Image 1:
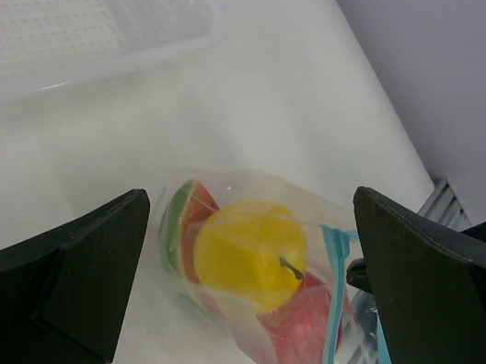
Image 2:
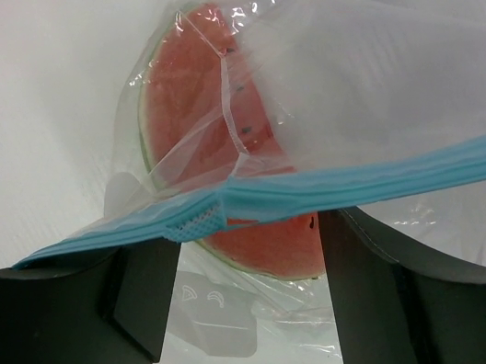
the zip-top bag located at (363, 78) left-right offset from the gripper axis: right by 6 centimeters
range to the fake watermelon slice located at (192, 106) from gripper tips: 6 centimeters
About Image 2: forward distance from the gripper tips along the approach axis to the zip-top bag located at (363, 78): 6 centimeters
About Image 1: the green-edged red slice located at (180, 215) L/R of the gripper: left
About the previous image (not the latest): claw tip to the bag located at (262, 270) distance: 11 centimeters
